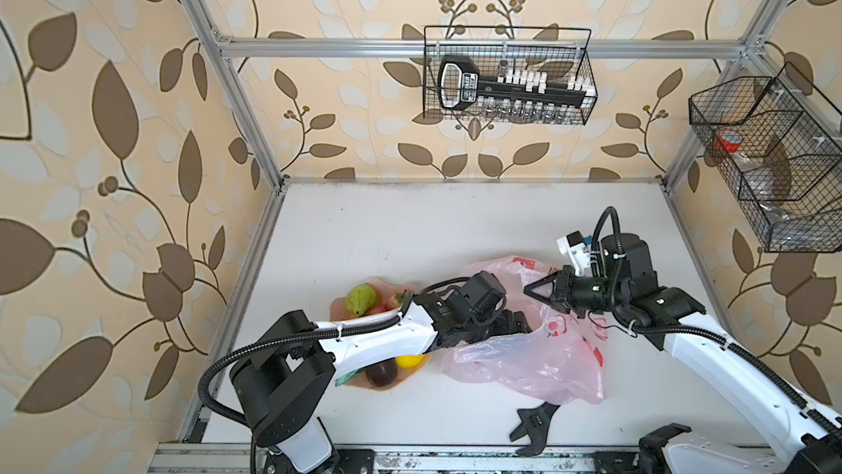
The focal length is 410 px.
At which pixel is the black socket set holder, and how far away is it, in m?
(461, 86), 0.856 m
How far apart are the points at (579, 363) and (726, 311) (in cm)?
49.1
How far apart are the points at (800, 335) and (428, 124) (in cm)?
93.4
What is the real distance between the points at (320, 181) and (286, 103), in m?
0.260
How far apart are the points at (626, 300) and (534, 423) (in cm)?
34.7
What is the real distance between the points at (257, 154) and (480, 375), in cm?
87.2
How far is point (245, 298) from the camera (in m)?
1.016
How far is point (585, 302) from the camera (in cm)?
68.3
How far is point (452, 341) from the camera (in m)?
0.633
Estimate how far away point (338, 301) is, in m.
0.899
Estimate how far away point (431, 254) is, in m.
1.071
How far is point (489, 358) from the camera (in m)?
0.694
